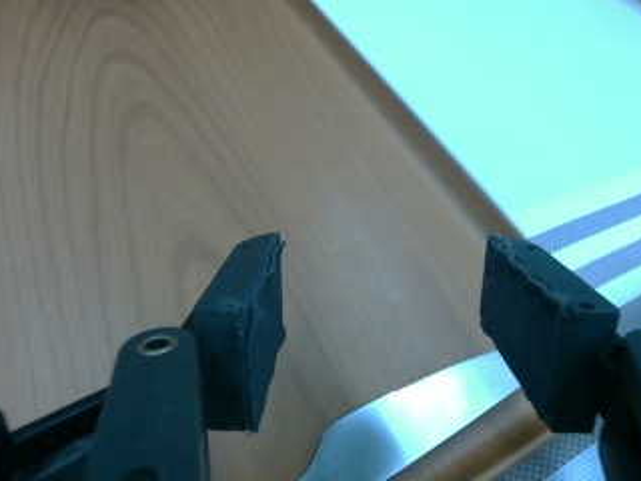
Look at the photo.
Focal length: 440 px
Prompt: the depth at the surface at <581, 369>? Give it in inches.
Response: 3 inches

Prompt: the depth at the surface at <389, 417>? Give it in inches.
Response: 5 inches

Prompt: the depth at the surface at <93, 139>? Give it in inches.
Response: 8 inches

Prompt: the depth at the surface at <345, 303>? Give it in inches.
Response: 6 inches

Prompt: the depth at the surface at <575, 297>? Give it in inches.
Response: 3 inches

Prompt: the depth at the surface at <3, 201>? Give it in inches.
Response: 7 inches

